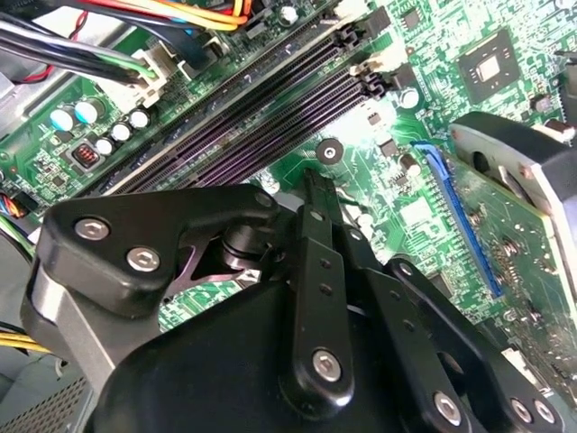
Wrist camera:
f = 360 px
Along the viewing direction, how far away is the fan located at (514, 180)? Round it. 0.11 meters.
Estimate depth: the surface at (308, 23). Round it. Its depth is about 0.12 meters.
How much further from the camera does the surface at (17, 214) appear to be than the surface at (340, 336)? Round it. 0.07 meters, approximately.
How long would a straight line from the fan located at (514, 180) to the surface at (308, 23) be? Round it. They're about 0.09 meters apart.
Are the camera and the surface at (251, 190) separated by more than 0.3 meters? no
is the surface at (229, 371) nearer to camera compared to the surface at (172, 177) yes
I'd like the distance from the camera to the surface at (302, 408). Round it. It's roughly 0.06 meters from the lens.
